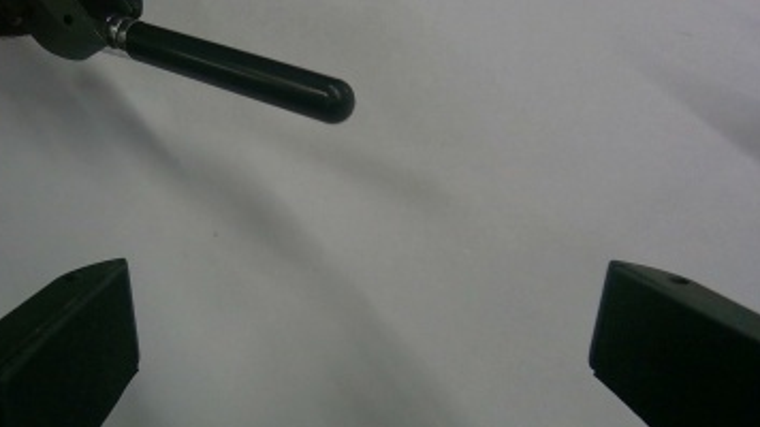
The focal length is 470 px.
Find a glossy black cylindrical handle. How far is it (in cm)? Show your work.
Pixel: (306, 92)
Edges: (233, 91), (245, 52)
Size in the image = √((245 - 233)² + (91 - 52)²) = 41 px
True size ≈ 1.1 cm
Depth = focal length · true size / size in the image = 470 · 1.1 / 41 = 12.6 cm
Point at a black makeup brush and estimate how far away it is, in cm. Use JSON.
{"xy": [77, 24], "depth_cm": 13.8}
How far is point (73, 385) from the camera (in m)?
0.07
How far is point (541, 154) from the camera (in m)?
0.19
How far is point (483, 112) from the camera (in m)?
0.20
